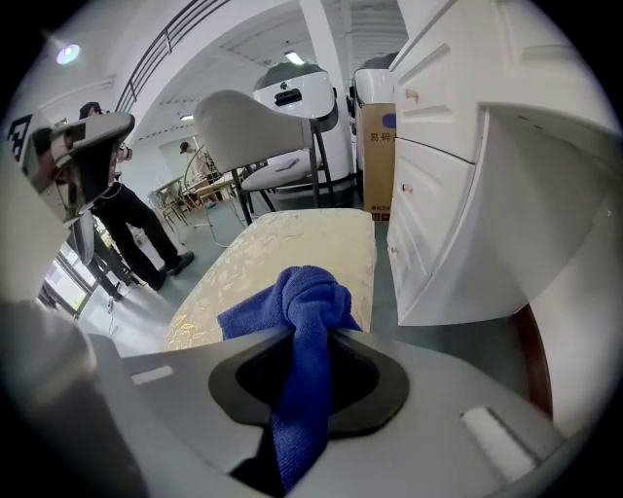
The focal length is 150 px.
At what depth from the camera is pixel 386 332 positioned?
443 millimetres

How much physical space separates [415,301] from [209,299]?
43.9 cm

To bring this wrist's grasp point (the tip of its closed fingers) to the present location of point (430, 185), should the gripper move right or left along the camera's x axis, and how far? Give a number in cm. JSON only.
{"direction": "right", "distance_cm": 24.0}

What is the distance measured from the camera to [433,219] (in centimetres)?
23.0

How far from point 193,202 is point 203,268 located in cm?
229.1

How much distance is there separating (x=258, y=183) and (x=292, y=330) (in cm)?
71.0

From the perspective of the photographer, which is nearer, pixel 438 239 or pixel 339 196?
pixel 438 239

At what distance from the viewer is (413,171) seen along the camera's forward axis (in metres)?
0.297

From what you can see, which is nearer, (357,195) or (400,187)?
(400,187)

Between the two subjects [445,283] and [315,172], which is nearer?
[445,283]

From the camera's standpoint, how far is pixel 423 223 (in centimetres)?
27.2

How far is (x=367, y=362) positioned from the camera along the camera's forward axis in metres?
0.061

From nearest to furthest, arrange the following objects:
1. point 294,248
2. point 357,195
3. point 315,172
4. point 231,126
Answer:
point 294,248, point 231,126, point 315,172, point 357,195

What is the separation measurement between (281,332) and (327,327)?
0.102ft

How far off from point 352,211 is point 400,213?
0.991ft

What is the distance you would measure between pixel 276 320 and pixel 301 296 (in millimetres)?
30

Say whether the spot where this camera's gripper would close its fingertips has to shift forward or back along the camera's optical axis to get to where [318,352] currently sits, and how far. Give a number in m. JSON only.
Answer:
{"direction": "back", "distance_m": 0.025}

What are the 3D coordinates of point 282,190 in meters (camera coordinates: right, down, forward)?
(-0.224, -0.501, 1.106)

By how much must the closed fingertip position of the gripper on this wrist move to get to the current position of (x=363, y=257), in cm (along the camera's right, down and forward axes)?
(6.9, -4.8, 6.3)

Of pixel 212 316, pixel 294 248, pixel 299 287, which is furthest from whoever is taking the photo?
pixel 294 248

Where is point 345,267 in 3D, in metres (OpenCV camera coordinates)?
(0.038, 0.016, 0.160)

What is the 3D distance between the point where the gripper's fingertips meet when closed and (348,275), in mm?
72

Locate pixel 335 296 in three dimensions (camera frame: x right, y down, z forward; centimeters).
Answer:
(1.8, 3.2, 10.5)

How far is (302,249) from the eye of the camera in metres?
0.193

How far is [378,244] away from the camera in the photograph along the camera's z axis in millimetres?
766

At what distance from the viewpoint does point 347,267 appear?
0.160m

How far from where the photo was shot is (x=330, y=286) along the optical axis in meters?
0.106
